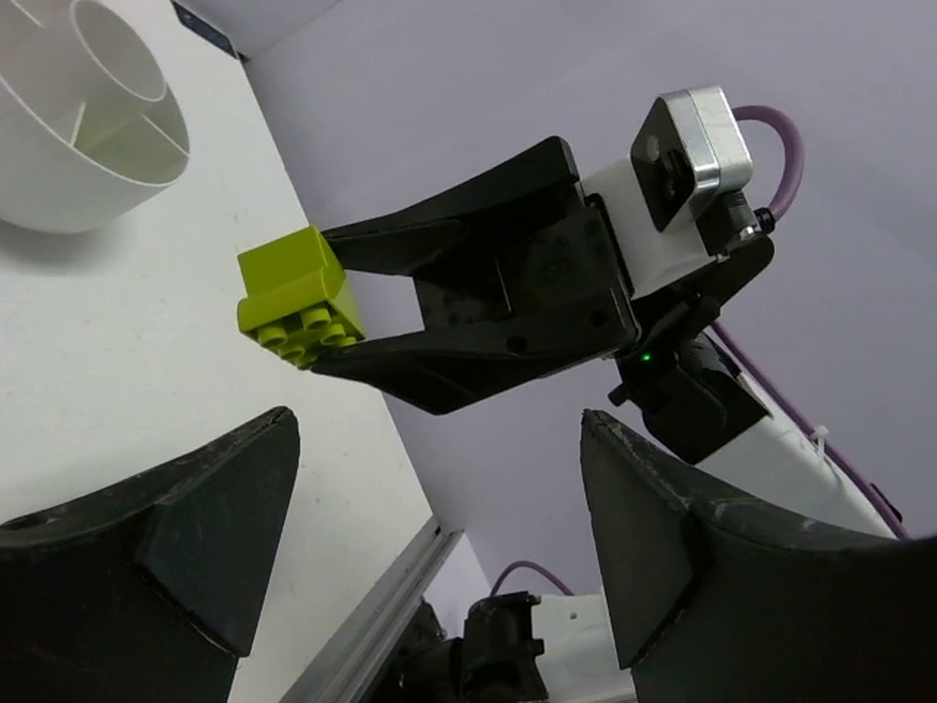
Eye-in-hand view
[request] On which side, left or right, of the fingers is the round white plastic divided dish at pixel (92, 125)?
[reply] left
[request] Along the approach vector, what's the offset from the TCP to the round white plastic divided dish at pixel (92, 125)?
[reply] ~24.2 cm
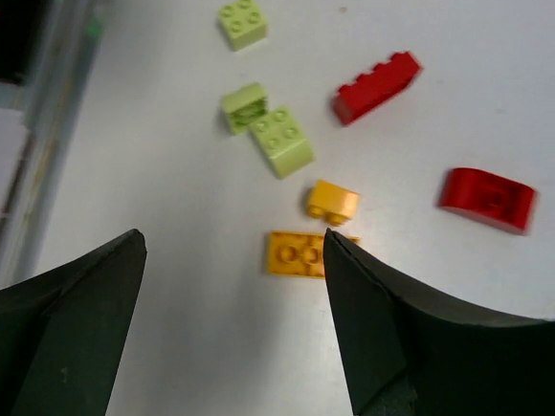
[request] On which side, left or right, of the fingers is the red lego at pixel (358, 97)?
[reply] right
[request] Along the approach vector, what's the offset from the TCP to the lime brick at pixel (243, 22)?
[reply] ~22.4 cm
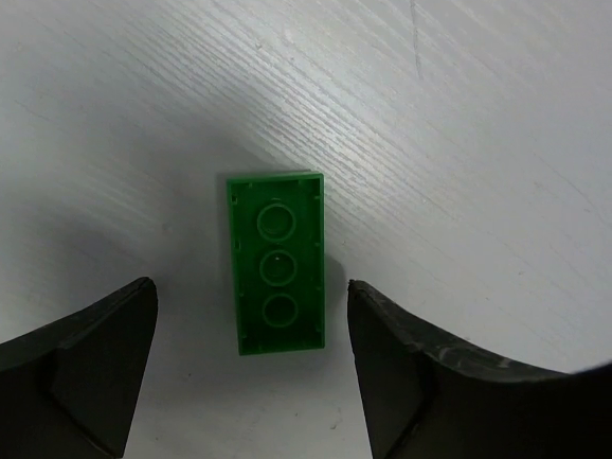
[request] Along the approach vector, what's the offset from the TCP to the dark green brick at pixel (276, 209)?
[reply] ~1.5 cm
